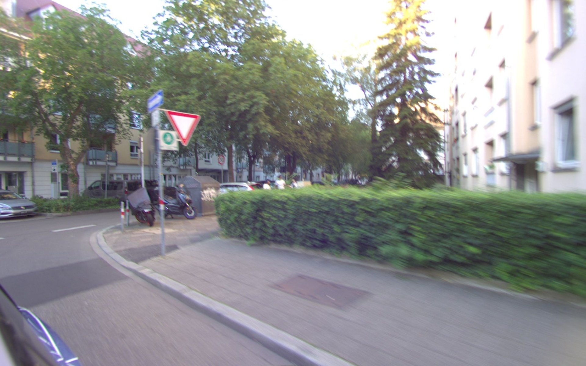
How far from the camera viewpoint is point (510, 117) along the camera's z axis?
1088 centimetres

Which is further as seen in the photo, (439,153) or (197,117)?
(439,153)

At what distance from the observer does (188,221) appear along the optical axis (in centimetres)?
1217

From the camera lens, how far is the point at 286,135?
19.3m

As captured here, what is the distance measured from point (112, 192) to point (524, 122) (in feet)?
76.9

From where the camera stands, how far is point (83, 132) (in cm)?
2135

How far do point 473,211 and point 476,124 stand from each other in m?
15.4

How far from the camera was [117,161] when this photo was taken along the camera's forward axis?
27655mm

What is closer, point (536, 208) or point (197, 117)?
point (536, 208)

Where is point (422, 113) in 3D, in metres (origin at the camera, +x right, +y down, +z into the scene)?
(9.57, -4.76, 21.70)

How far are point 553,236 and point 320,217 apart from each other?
3288 millimetres

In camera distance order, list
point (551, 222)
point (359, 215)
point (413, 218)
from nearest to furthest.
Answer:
point (551, 222), point (413, 218), point (359, 215)

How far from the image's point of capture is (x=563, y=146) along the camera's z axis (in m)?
7.54

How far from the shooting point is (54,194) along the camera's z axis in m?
20.5

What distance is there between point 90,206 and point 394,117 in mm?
20987

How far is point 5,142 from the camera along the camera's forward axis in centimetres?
1945

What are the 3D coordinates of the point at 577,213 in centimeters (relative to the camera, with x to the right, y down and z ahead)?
(310, 32, 327)

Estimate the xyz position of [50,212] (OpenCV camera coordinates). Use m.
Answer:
(-13.66, 1.70, 17.45)

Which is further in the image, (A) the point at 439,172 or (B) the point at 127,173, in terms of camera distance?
(B) the point at 127,173

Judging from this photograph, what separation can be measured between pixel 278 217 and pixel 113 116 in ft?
58.1

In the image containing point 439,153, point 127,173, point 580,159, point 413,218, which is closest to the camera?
point 413,218

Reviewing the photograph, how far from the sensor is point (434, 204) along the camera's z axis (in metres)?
4.29

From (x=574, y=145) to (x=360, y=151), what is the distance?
693 inches
